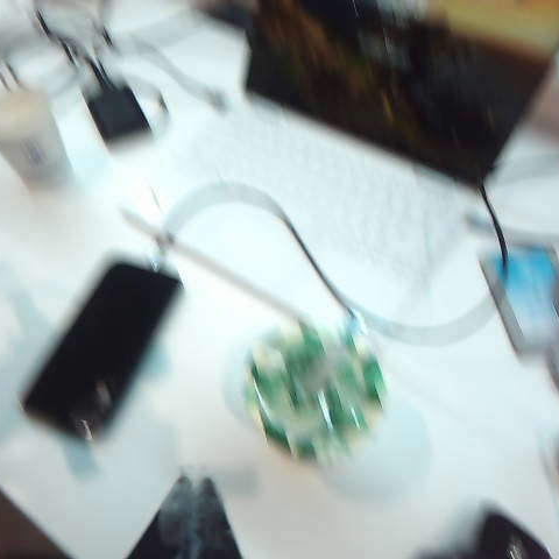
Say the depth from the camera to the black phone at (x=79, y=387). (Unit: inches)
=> Approximately 17.3 inches.
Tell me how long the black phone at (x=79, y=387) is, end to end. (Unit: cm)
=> Approximately 15.4 centimetres.
